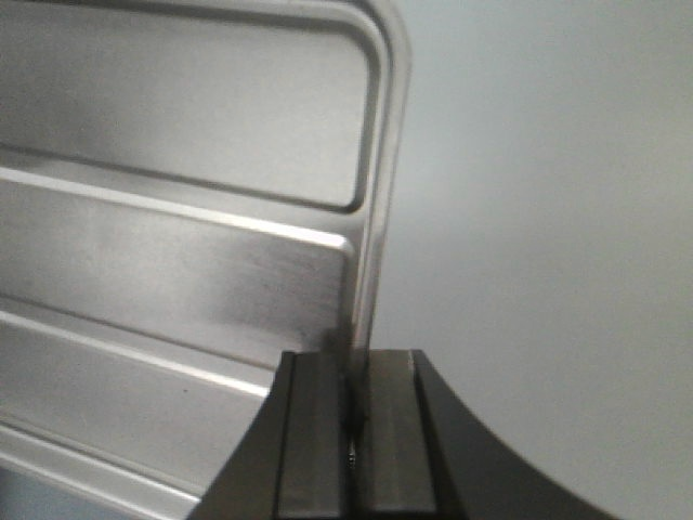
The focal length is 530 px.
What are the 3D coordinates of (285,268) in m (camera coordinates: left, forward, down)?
(0.014, 0.120, 0.006)

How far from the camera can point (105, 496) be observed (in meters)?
0.152

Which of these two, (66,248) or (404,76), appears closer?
(404,76)

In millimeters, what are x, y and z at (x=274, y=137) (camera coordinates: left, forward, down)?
(16, 119, -23)

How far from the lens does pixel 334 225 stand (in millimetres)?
116

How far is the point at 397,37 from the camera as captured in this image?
0.105 m

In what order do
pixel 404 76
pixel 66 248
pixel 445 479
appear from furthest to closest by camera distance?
pixel 66 248
pixel 404 76
pixel 445 479

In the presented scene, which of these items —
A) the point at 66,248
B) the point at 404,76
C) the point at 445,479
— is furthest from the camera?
the point at 66,248

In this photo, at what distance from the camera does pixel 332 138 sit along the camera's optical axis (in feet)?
0.377

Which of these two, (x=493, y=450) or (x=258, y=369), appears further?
(x=258, y=369)

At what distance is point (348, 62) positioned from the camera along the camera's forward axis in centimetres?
11.2

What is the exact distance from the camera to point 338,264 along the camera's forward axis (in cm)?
11.6

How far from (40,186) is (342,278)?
8.0cm

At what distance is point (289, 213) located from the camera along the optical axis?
0.119 meters

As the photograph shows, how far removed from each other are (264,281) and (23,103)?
2.96 inches

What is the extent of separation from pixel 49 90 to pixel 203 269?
2.27 inches

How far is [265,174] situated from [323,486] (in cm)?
7.0

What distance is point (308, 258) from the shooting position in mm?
119

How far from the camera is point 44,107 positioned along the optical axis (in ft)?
0.430

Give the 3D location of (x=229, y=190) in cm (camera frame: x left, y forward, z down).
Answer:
(2.8, 12.5, -1.2)

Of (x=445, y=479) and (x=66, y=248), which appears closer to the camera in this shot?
(x=445, y=479)

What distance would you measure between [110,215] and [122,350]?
0.036 m
